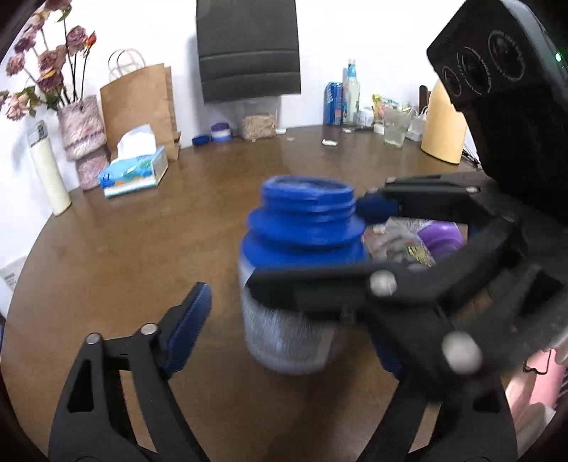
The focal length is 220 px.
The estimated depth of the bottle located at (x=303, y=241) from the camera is 78 mm.
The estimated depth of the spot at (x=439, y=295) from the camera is 40 mm.
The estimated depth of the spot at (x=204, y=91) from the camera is 431 mm.
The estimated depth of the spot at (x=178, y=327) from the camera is 73 mm.
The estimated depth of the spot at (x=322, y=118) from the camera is 738 mm.
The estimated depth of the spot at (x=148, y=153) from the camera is 378 mm.
